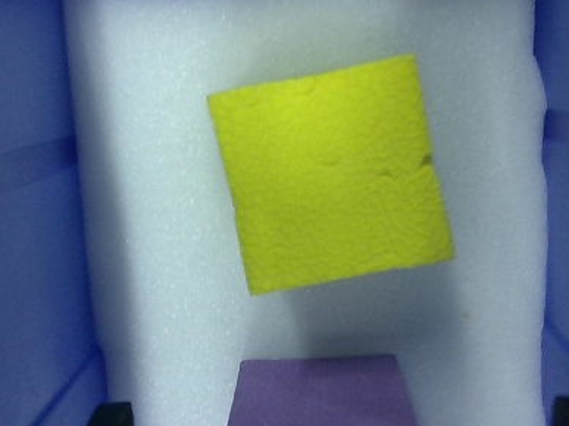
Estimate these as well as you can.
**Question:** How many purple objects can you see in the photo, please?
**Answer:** One purple object

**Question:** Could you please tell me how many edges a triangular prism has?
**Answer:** Nine edges

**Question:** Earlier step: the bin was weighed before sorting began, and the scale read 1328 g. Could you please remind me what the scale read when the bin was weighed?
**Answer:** 1328 g

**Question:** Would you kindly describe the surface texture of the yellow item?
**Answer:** Bumpy and wrinkled

**Question:** Compared with the yellow block at (333, 174), is point (199, 313) farther from the camera?
**Answer:** yes

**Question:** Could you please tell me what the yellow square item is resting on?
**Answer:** The yellow square item is resting on a white, foam-like lining.

